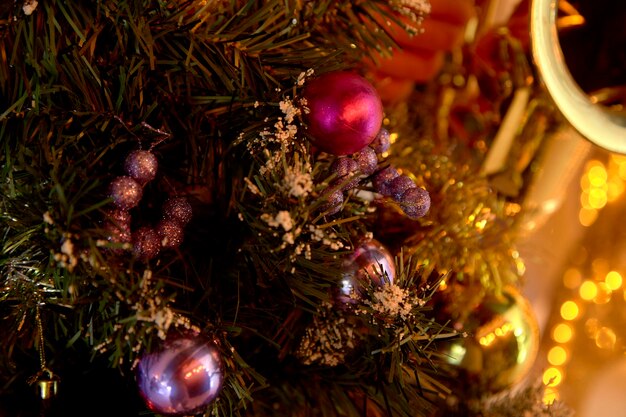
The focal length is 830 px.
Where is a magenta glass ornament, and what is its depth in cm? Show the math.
Location: (342, 112)
Edge pixels: (331, 72), (353, 152)
Size in the image = √((353 - 331)² + (152 - 72)²) = 83 px
Actual size ≈ 5.1 cm
Depth = focal length × actual size / size in the image = 830 × 5.1 / 83 = 51.0 cm
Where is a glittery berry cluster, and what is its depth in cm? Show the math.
Location: (132, 198)
Edge pixels: (127, 156), (157, 254)
Size in the image = √((157 - 127)² + (254 - 156)²) = 102 px
Actual size ≈ 6.1 cm
Depth = focal length × actual size / size in the image = 830 × 6.1 / 102 = 49.6 cm
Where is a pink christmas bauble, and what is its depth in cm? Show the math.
Location: (180, 375)
Edge pixels: (142, 395), (220, 355)
Size in the image = √((220 - 142)² + (395 - 355)²) = 88 px
Actual size ≈ 5.2 cm
Depth = focal length × actual size / size in the image = 830 × 5.2 / 88 = 49.0 cm
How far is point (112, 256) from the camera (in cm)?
47.8
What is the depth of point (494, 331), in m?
0.671
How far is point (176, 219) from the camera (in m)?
0.523
